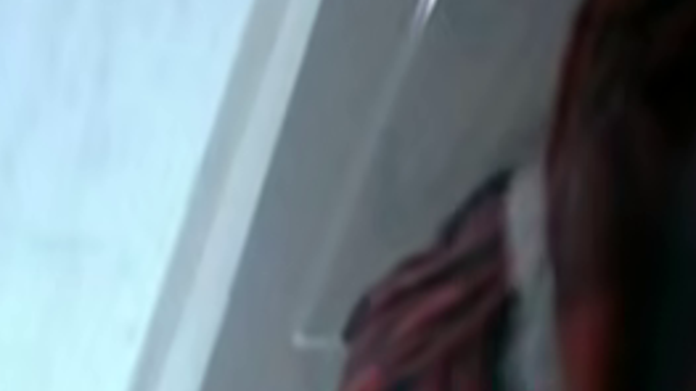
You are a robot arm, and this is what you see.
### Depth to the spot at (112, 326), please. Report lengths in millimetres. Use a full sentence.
The z-distance from the camera to the spot at (112, 326) is 474 mm.

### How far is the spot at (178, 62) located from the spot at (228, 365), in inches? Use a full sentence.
Taking depth into account, the spot at (178, 62) and the spot at (228, 365) are 6.5 in apart.

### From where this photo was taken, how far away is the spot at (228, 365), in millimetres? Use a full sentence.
From where the picture was taken, the spot at (228, 365) is about 483 mm away.

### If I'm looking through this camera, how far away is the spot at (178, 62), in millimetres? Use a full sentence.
In this image, the depth of the spot at (178, 62) is roughly 418 mm.

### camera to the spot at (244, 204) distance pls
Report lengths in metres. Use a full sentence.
The distance from the camera to the spot at (244, 204) is 0.455 m.

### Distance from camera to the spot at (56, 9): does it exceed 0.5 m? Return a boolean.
False

